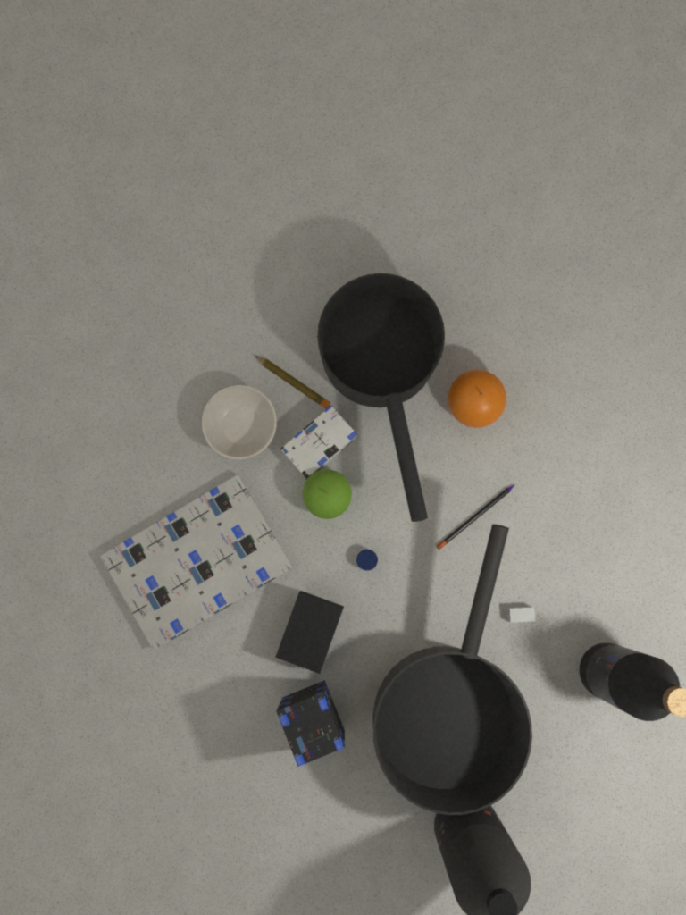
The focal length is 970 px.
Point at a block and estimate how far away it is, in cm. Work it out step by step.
Position in the image: (521, 614)
Endpoints: (507, 615), (534, 613)
Size in the image = sqrt((534 - 507)^2 + (615 - 613)^2) = 27 px
Actual size: about 3.6 cm
Depth = focal length * actual size / size in the image = 970 * 3.6 / 27 = 129.3 cm
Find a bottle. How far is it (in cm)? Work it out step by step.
Position in the image: (632, 682)
Endpoints: (625, 712), (644, 653)
Size in the image = sqrt((644 - 625)^2 + (712 - 653)^2) = 62 px
Actual size: about 7.4 cm
Depth = focal length * actual size / size in the image = 970 * 7.4 / 62 = 115.8 cm
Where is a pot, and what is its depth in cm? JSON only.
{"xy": [383, 355], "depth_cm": 137.8}
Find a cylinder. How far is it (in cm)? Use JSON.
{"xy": [367, 559], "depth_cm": 133.1}
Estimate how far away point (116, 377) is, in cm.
138.0
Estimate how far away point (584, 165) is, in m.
1.410
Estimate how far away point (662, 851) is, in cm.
130.9
